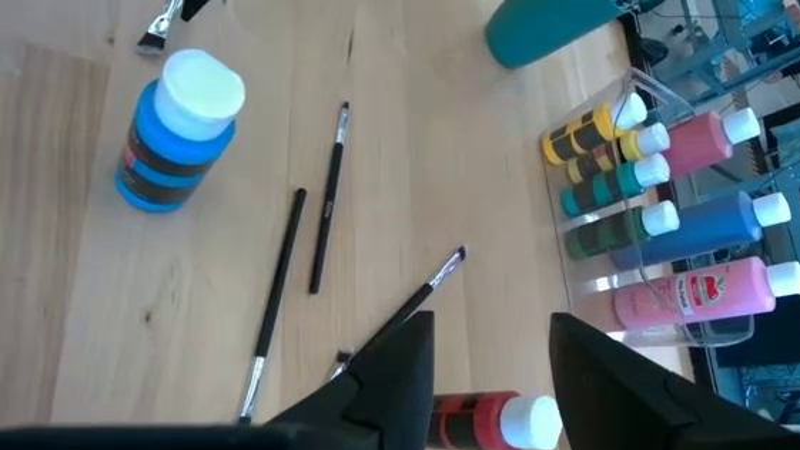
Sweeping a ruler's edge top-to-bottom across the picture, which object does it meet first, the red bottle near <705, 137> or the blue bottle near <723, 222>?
the red bottle
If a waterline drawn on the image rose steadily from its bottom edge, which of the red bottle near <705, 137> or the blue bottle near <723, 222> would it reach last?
the red bottle
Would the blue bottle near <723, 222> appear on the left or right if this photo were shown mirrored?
left
